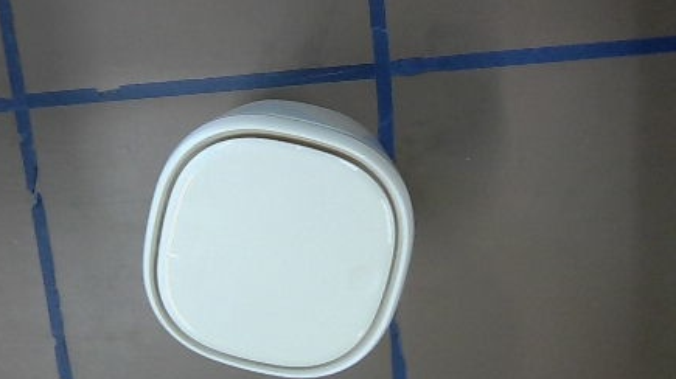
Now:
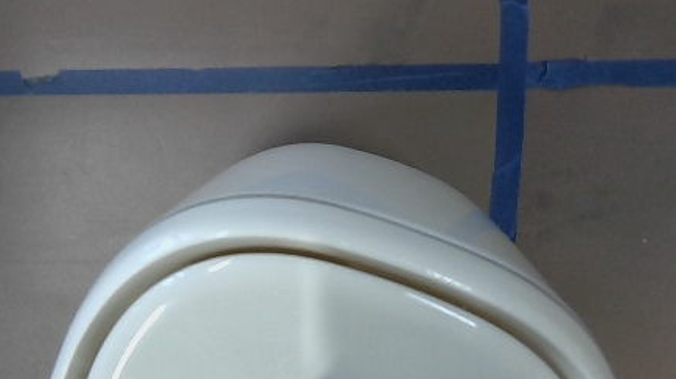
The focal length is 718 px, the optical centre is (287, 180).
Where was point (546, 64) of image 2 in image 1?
[400, 61]
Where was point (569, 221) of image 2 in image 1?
[424, 150]
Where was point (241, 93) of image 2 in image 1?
[228, 91]
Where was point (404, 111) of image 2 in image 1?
[323, 94]
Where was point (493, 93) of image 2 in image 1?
[373, 81]
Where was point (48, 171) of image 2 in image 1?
[117, 147]
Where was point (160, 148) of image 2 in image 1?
[183, 127]
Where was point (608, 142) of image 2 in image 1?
[440, 103]
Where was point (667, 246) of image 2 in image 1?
[481, 160]
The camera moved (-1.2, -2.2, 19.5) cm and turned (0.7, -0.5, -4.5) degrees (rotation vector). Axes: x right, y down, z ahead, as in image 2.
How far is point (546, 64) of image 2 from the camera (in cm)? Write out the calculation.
In image 1: (400, 61)
Lens distortion: small
With the camera's turn undone = (400, 61) rotated by (-0.7, 0.5, 4.5) degrees = (415, 79)
Disparity in x = 415 − 546 = -131 px
Pixels from centre = 415 − 287 = 128 px
Depth = (focal length × move right − pixels from centre × move ahead) ÷ disparity = (718 × (-1.2) − 128 × 19.5) ÷ (-131) = (-861.6 − 2496) ÷ (-131) = -3357.6 ÷ (-131) = 25.6 cm
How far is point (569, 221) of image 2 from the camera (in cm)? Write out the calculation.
In image 1: (424, 150)
Lens distortion: small
With the camera's turn undone = (424, 150) rotated by (-0.7, 0.5, 4.5) degrees = (432, 170)
Disparity in x = 432 − 569 = -137 px
Pixels from centre = 432 − 287 = 145 px
Depth = (focal length × move right − pixels from centre × move ahead) ÷ disparity = (718 × (-1.2) − 145 × 19.5) ÷ (-137) = (-861.6 − 2827.5) ÷ (-137) = -3689.1 ÷ (-137) = 26.9 cm
